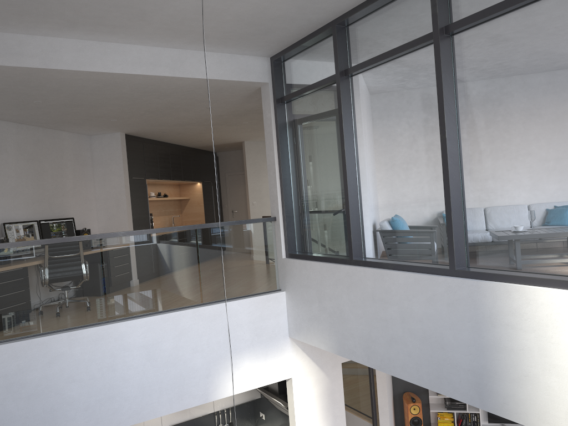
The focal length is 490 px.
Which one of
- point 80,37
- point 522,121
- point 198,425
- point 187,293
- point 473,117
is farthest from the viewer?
point 198,425

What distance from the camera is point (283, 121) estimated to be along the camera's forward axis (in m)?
5.87

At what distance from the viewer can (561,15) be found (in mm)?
3056

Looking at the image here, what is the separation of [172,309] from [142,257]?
65 centimetres

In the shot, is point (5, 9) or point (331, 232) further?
point (331, 232)

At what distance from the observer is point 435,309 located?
3.90m

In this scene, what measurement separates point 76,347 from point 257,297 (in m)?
1.98

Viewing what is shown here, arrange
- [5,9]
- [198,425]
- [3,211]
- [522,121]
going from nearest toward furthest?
[522,121] < [5,9] < [3,211] < [198,425]

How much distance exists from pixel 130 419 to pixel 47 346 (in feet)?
3.69

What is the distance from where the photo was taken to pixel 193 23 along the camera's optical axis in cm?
459

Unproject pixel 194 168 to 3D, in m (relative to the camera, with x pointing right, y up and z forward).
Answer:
(-2.08, 1.04, 11.49)

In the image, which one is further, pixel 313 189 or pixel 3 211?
pixel 3 211

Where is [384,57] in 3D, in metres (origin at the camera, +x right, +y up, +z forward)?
(0.88, 1.36, 4.31)

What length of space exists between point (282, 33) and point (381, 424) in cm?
586

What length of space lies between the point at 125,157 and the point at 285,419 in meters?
5.11

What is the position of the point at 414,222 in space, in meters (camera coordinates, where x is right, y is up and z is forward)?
(1.13, -0.08, 4.25)

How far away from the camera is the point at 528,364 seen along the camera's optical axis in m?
3.25

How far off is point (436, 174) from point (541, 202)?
2.98ft

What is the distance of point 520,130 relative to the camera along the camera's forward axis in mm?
3350

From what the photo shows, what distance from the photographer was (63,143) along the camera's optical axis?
8004mm

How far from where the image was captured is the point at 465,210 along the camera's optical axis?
3.79 m

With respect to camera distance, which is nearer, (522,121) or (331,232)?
(522,121)

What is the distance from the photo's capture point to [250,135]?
1028 cm
